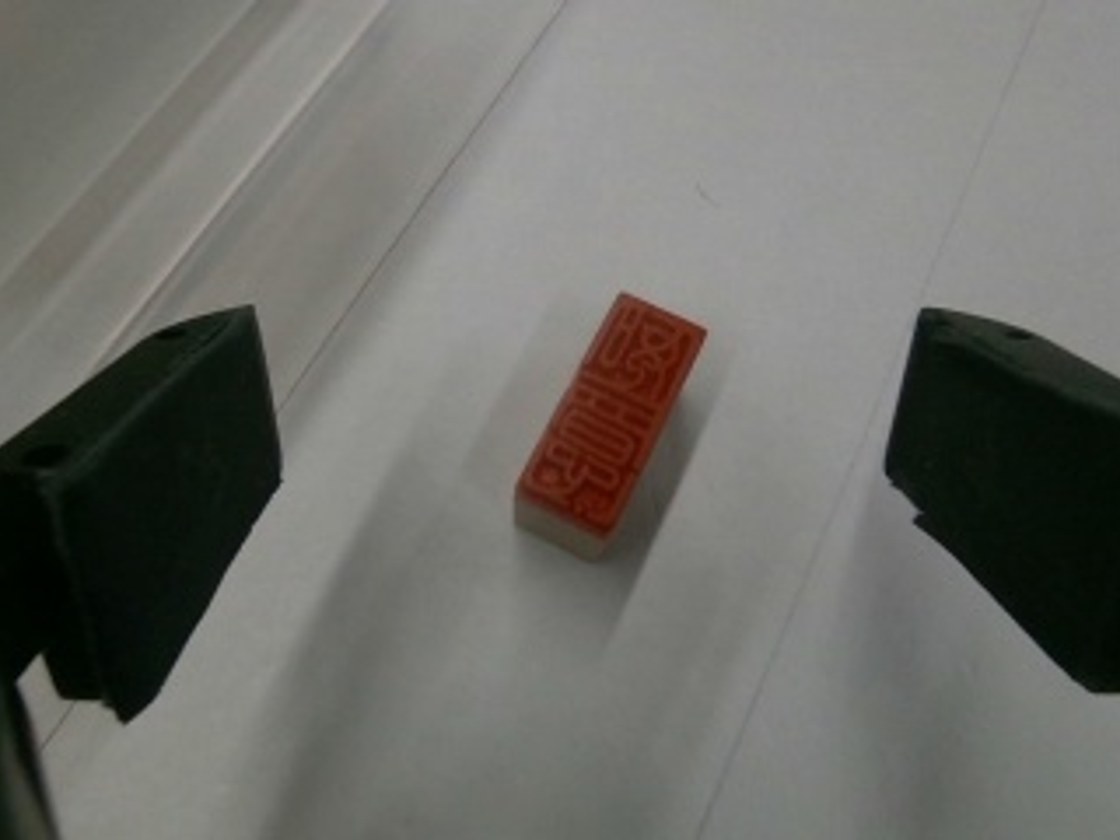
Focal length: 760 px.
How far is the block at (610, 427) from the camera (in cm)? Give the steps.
True size ≈ 1.4 cm
Edge pixels: (562, 403), (653, 448)
Size in the image = √((653 - 562)² + (448 - 403)²) = 102 px
Distance from the camera = focal length · true size / size in the image = 760 · 1.4 / 102 = 10.4 cm
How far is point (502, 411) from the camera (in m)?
0.131
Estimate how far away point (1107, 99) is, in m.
0.154
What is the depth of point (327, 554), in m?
0.123
